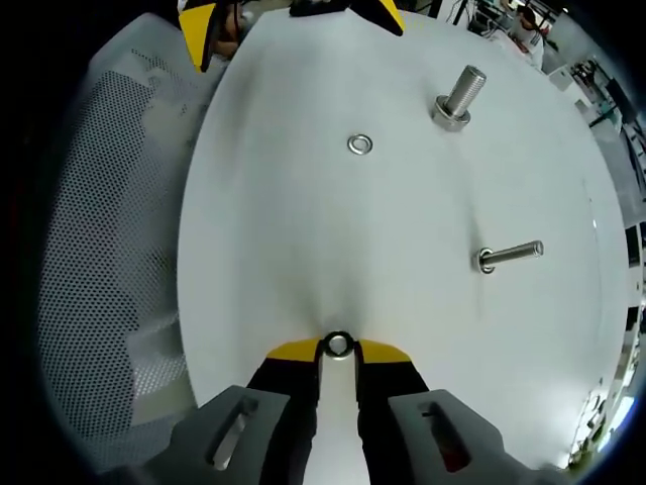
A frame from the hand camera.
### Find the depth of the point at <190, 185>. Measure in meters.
0.144

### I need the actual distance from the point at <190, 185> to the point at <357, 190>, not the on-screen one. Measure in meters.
0.134

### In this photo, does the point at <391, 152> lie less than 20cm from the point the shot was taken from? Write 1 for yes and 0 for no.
1

